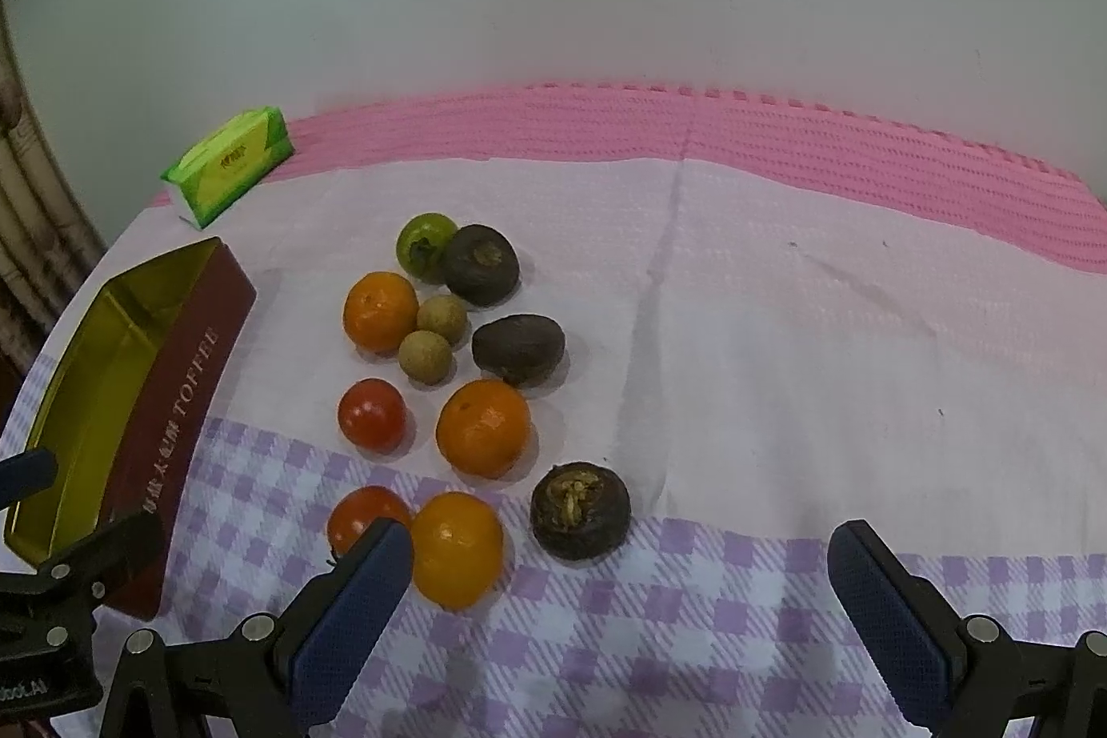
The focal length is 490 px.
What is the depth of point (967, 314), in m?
0.24
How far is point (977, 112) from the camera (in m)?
0.34
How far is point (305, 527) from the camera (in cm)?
17.9
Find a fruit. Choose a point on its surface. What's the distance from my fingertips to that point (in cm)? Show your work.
Where the fingertips would meet: at (623, 515), depth ≈ 12.9 cm
Fruit: at (483, 427), depth ≈ 17.6 cm
Ahead = object depth - fingertip depth = 17.6 - 12.9 = 4.7 cm
Right of the fingertips ≈ -5.1 cm
Down from the fingertips ≈ -1.9 cm
Straight-line distance = sqrt(ahead^2 + right^2 + down^2) = sqrt(4.7^2 + (-5.1)^2 + (-1.9)^2) = 7.2 cm
